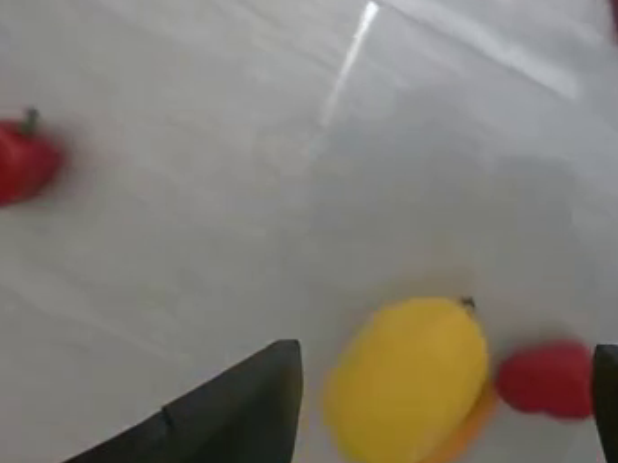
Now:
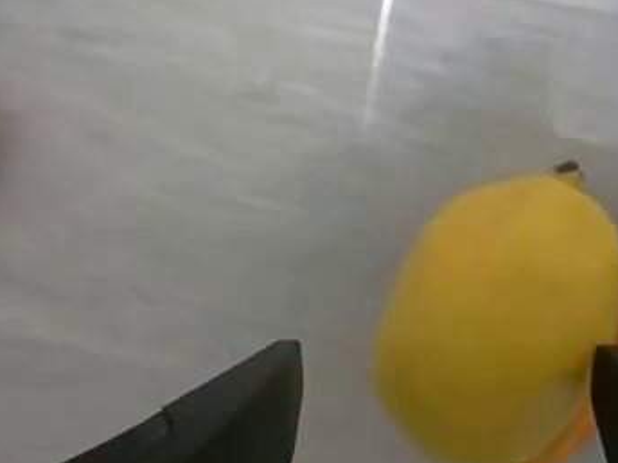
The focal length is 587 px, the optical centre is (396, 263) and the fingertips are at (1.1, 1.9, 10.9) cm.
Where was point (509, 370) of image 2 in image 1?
[408, 413]
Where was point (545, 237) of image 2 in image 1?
[445, 344]
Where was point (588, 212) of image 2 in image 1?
[472, 334]
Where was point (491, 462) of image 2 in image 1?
out of view
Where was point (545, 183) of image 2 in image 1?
[452, 308]
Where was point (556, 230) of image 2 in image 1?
[450, 343]
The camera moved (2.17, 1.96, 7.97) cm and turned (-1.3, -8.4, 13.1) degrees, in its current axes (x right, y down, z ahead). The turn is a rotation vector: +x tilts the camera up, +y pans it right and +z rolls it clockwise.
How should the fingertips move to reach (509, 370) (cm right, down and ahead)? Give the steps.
Match in image 1: (408, 413)
Lens distortion: small, but the point shifts too little to triangulate reliably
Estimated depth ≈ 11.7 cm
Right of the camera = (x − centre x) × depth / focal length = (509 − 396) × 11.7 / 587 = 2.3 cm
Down from the camera = (y − centre y) × depth / focal length = (370 − 263) × 11.7 / 587 = 2.1 cm
From the fingertips = (right, down, depth) − fingertips = (2.3, 2.1, 11.7) − (1.1, 1.9, 10.9) = (1.2, 0.2, 0.8) cm
If I closed now, would that point be between the fingertips? maybe
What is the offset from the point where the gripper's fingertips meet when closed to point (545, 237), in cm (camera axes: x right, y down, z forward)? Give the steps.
Match in image 1: (445, 344)
Lens distortion: small
Corrected for the turn = (445, 344) rotated by (1.3, 8.4, -13.1) degrees = (549, 309)
Shift in y = 309 − 237 = 72 px
Pixels from centre = 309 − 263 = 46 px
Depth = (focal length × move down − pixels from centre × move ahead) / shift = (587 × 1.96 − 46 × 7.97) / 72 = (1150.52 − 366.62) / 72 = 783.9 / 72 = 10.9 cm
Right of the camera = (x − centre x) × depth / focal length = (545 − 396) × 10.9 / 587 = 2.8 cm
Down from the camera = (y − centre y) × depth / focal length = (237 − 263) × 10.9 / 587 = -0.5 cm
From the fingertips = (right, down, depth) − fingertips = (2.8, -0.5, 10.9) − (1.1, 1.9, 10.9) = (1.7, -2.4, 0.0) cm
If I closed now, would that point be between the fingertips? no
